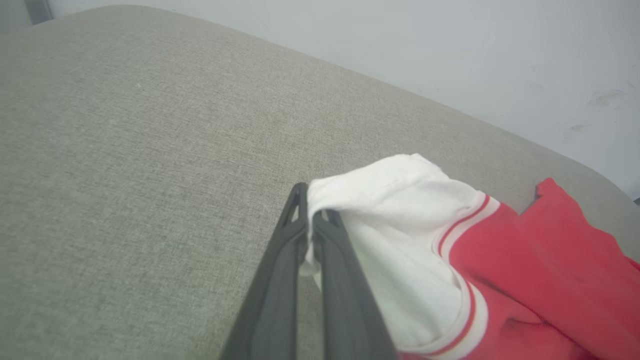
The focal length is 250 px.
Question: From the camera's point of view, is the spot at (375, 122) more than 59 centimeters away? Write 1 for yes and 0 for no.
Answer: 0

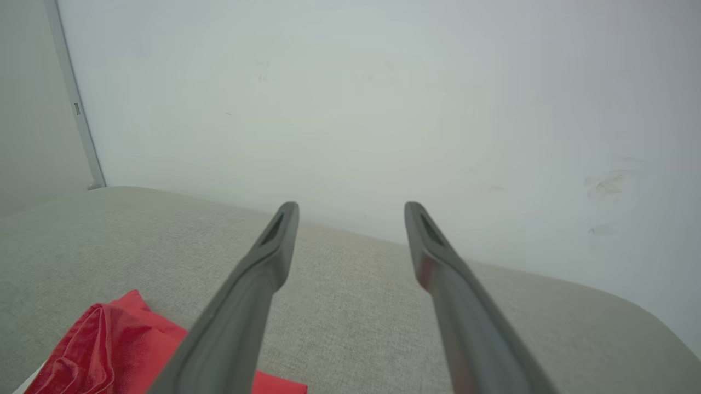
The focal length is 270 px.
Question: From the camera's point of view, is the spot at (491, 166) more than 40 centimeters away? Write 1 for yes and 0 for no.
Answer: 1

